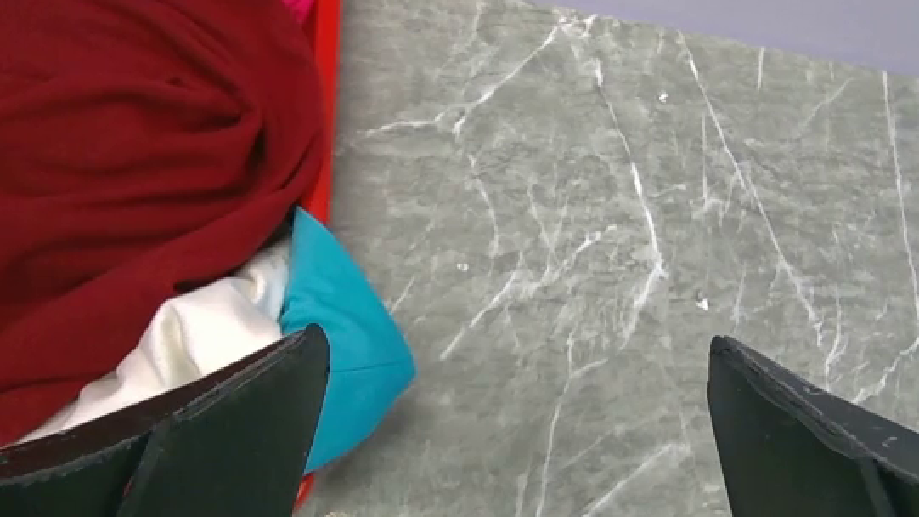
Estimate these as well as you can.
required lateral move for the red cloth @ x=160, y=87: Left
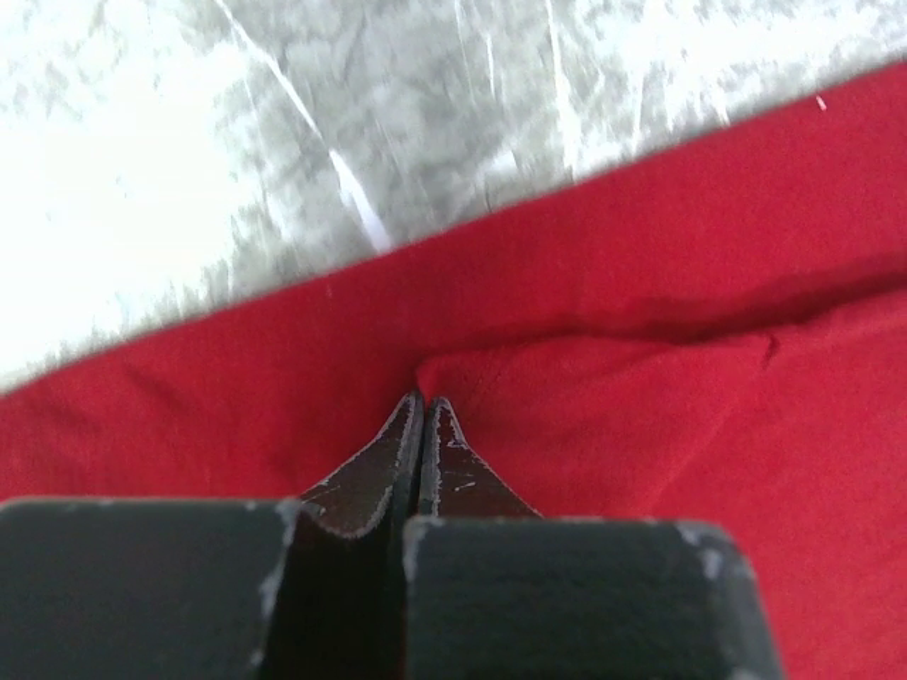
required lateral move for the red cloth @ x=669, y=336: Right
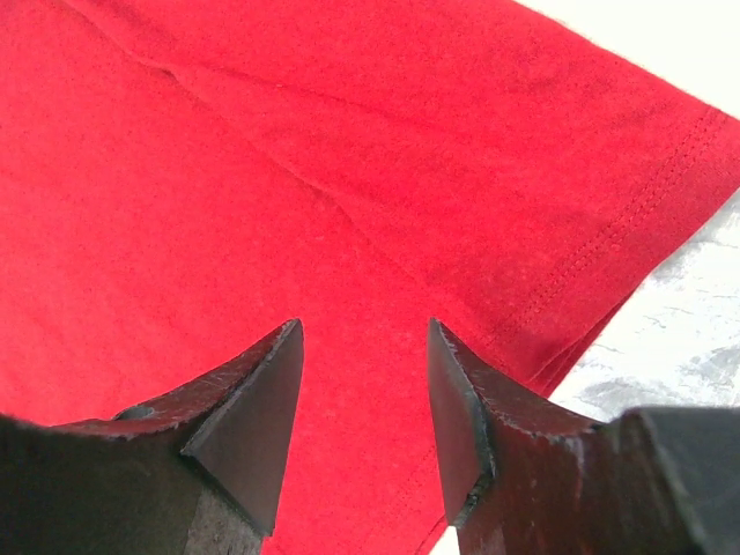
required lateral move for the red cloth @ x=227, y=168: Left
